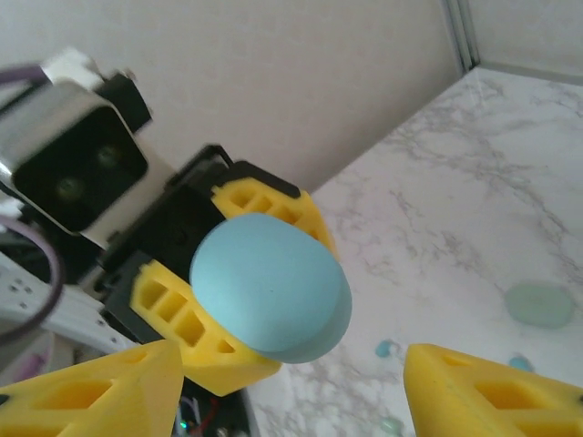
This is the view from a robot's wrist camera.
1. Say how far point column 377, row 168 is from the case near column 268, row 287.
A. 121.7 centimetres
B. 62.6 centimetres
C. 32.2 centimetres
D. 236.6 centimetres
B.
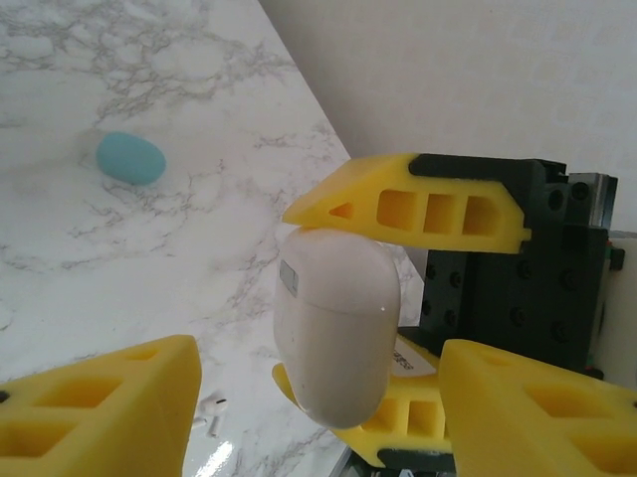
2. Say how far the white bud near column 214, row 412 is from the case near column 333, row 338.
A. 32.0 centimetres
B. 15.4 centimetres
A.
